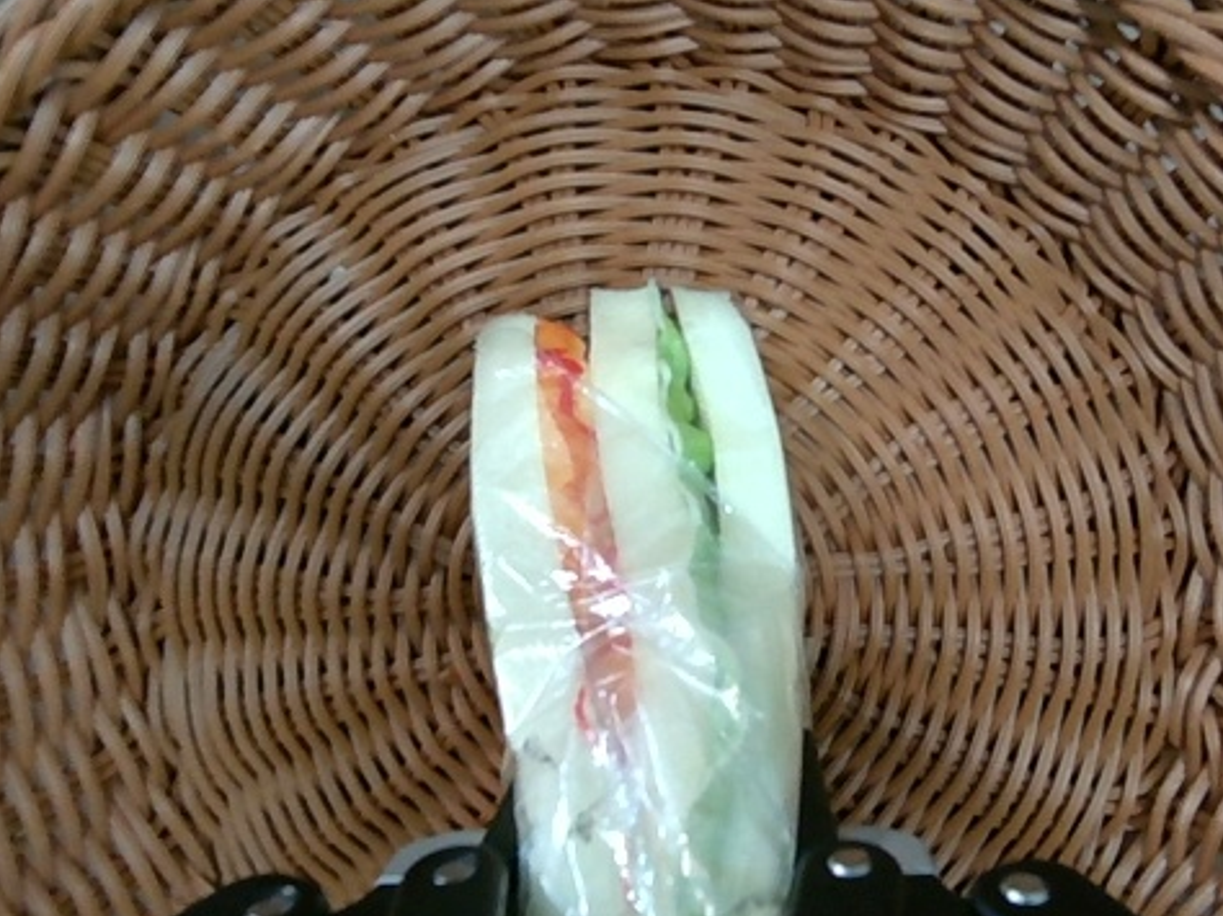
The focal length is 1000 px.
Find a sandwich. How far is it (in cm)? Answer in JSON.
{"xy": [630, 470], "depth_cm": 14.3}
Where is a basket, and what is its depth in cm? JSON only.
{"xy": [1157, 488], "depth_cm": 20.2}
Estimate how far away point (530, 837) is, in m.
0.13
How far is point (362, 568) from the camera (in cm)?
20.7
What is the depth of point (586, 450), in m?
0.14
